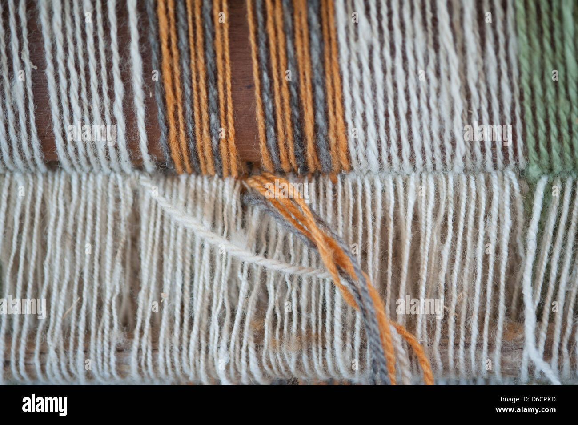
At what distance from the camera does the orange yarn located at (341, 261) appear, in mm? 183
